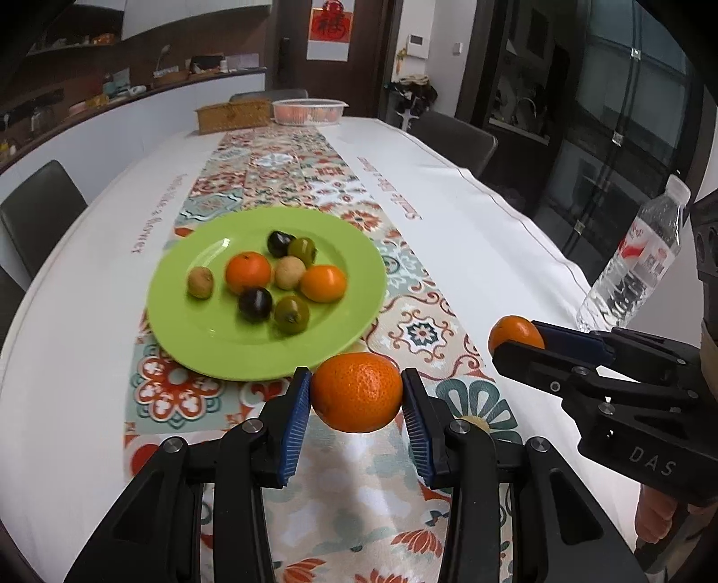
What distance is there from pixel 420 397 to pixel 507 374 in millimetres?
57

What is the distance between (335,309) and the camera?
219 mm

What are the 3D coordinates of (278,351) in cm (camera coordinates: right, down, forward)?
(-5.4, 3.3, 18.5)

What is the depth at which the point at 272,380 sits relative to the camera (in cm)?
18.4

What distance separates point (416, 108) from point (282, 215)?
200.7 centimetres

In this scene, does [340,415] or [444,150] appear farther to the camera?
[444,150]

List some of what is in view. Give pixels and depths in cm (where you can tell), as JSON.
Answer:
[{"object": "water bottle", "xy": [637, 260]}, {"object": "small tan fruit", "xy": [289, 273], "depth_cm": 22.5}, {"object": "woven basket", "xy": [234, 114], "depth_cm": 68.7}, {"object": "green plate", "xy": [202, 341], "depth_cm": 18.3}, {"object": "clear plastic tub", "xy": [309, 110]}]

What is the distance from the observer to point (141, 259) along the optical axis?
0.256 meters

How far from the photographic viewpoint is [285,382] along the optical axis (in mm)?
184

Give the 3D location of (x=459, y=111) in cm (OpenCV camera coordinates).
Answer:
(70.2, -130.2, 143.5)

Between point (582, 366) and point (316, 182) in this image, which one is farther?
point (316, 182)

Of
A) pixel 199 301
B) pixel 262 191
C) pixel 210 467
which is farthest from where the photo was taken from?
pixel 262 191

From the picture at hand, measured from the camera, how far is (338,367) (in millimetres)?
110

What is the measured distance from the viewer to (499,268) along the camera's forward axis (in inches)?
12.26

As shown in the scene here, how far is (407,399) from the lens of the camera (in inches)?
4.22

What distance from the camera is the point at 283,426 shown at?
0.083 metres

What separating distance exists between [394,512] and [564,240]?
4.822 feet

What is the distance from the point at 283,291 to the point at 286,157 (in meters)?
0.410
